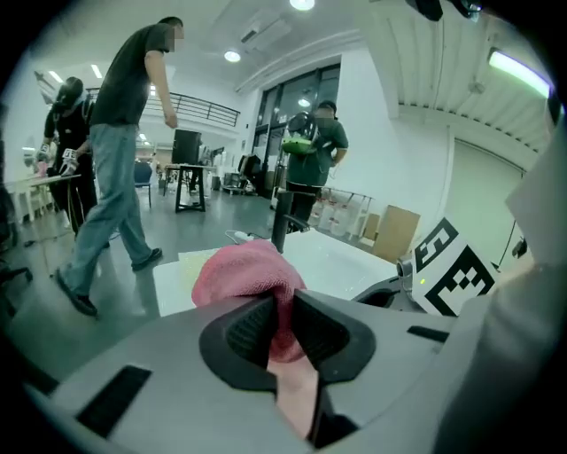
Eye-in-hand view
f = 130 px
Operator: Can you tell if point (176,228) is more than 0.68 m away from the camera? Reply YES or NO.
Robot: YES.
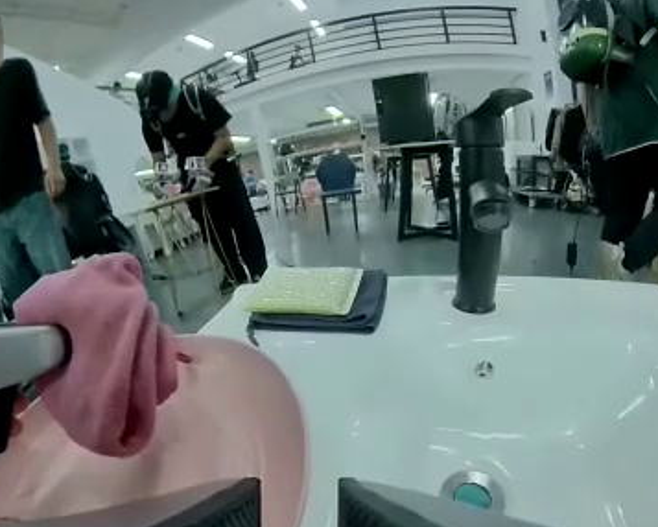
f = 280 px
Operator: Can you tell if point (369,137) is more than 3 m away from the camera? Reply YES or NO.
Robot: YES.
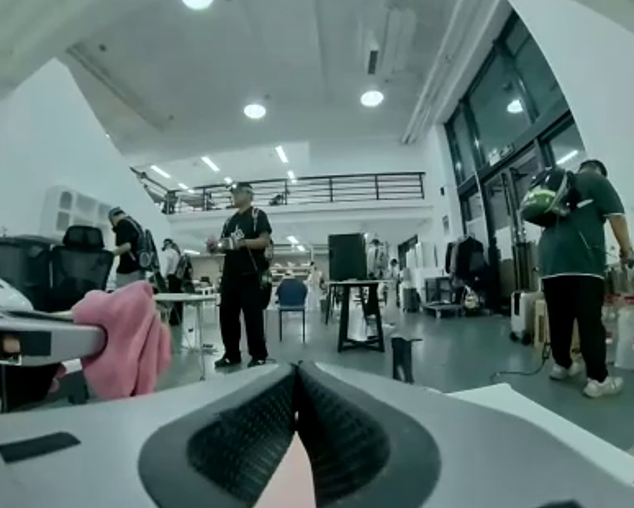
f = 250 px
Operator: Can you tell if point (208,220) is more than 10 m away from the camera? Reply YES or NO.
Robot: NO.
